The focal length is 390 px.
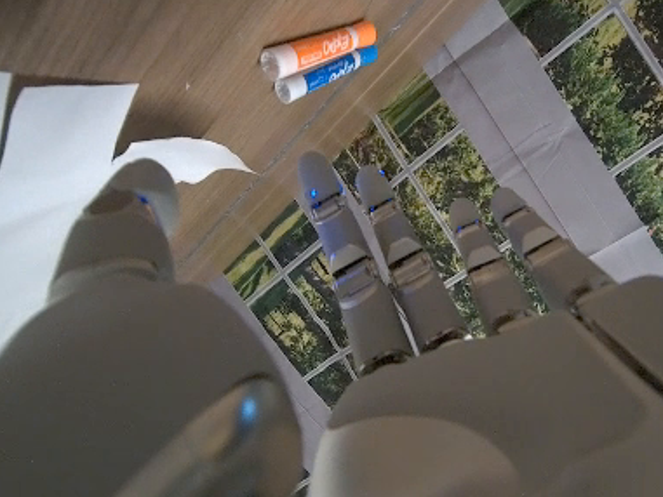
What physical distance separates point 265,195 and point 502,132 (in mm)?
393

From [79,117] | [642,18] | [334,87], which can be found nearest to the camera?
[79,117]

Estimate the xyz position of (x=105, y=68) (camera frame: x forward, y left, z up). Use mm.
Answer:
(193, 98, 74)

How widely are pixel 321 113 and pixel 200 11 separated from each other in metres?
0.26

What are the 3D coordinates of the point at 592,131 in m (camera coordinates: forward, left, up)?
(0.551, -0.416, 0.173)

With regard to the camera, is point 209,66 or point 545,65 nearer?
point 209,66

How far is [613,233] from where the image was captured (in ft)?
1.85

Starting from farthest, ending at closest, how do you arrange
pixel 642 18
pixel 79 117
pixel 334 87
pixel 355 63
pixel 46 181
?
1. pixel 642 18
2. pixel 334 87
3. pixel 355 63
4. pixel 46 181
5. pixel 79 117

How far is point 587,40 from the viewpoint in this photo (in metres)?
0.54

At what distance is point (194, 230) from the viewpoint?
487 millimetres

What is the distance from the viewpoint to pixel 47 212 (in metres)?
0.25

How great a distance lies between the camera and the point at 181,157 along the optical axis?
0.923 ft

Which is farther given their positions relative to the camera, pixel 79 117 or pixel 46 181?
pixel 46 181

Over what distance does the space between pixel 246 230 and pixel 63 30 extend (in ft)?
1.78

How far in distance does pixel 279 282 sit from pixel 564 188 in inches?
22.61

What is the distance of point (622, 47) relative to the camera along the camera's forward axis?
51.8 centimetres

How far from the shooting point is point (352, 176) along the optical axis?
0.73m

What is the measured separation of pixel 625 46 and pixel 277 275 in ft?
2.37

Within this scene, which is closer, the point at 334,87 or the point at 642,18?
the point at 334,87

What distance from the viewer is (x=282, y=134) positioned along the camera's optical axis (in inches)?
16.93

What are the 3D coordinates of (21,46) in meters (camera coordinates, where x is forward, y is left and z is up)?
(0.159, 0.108, 0.067)

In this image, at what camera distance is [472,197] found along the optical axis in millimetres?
639

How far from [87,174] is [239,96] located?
0.353ft
